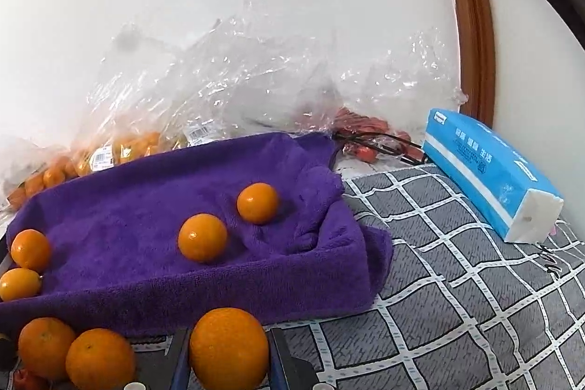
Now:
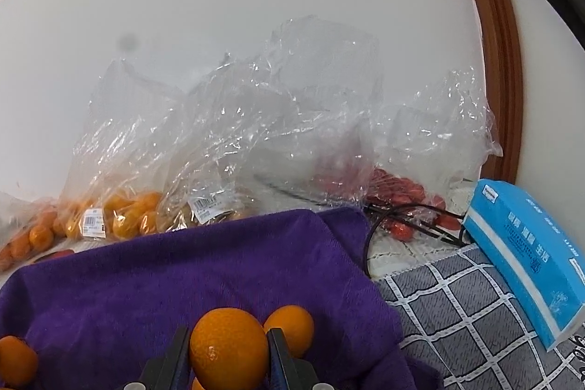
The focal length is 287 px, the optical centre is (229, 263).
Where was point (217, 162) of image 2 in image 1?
[208, 99]
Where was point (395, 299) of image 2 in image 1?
[354, 194]
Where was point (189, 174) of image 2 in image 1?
[185, 110]
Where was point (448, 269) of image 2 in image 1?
[403, 175]
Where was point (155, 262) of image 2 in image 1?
[155, 177]
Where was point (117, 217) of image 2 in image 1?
[124, 150]
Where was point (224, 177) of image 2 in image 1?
[213, 110]
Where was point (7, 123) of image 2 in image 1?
[23, 83]
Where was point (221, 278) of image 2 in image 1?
[209, 182]
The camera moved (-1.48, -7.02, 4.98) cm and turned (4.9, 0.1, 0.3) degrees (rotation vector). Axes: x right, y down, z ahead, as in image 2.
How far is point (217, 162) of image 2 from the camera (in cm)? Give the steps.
In image 1: (208, 99)
Lens distortion: too large to triangulate
Depth by eye ≈ 27.0 cm
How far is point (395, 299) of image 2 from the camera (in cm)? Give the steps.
In image 1: (354, 194)
Lens distortion: too large to triangulate
Depth by eye ≈ 19.3 cm
